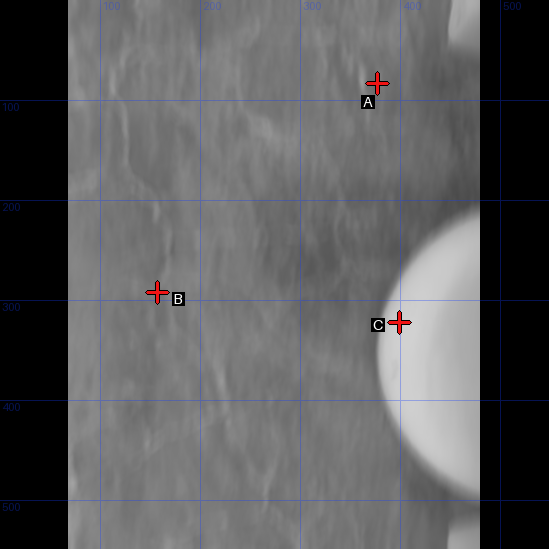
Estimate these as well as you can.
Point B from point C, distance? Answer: ~0.046 metres
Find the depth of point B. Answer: ~0.111 metres
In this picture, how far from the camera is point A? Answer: ~0.107 metres
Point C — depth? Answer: ~0.092 metres
